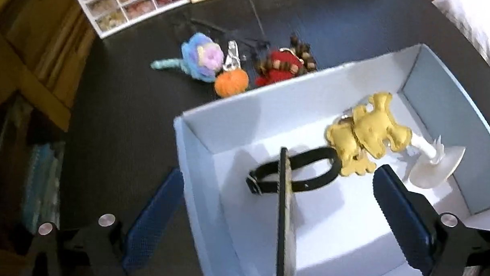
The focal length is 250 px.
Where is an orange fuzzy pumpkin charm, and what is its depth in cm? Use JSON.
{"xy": [233, 82], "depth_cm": 23.9}
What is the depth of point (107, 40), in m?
0.349
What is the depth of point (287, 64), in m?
0.235
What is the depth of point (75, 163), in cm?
22.2
